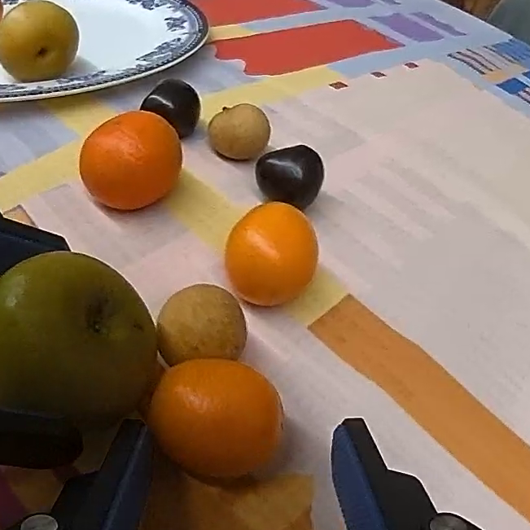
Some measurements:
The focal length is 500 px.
Question: A bar sliding in from the left side of the image would reach which one last, the green apple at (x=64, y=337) or the orange at (x=214, y=410)?
Answer: the orange

Question: Suppose the picture is rotated 270 degrees counterclockwise. Is the green apple then in the top or bottom half?
Answer: top

